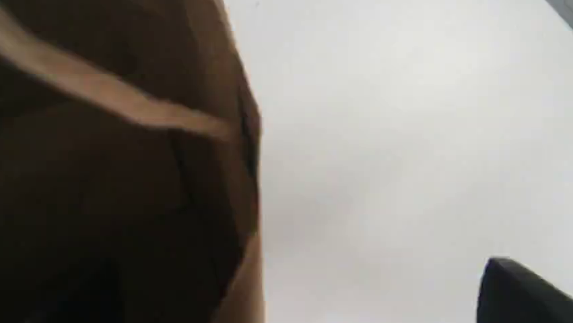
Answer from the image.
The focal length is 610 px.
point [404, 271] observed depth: 14.0 inches.
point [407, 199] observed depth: 14.4 inches.
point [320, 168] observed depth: 14.6 inches.
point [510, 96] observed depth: 15.3 inches.
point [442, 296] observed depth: 13.9 inches.
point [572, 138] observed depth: 15.0 inches.
